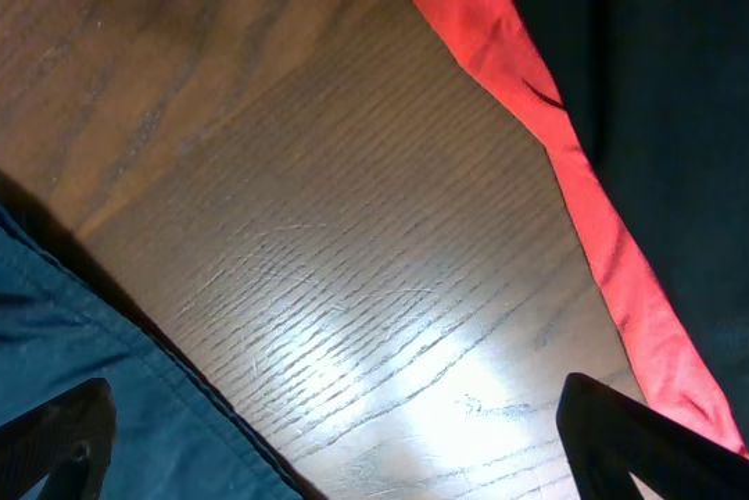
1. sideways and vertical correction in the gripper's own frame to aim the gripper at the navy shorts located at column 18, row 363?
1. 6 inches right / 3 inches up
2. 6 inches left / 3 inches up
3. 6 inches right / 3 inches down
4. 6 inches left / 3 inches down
4
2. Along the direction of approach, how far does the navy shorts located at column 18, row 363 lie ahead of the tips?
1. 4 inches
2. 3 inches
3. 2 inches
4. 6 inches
1
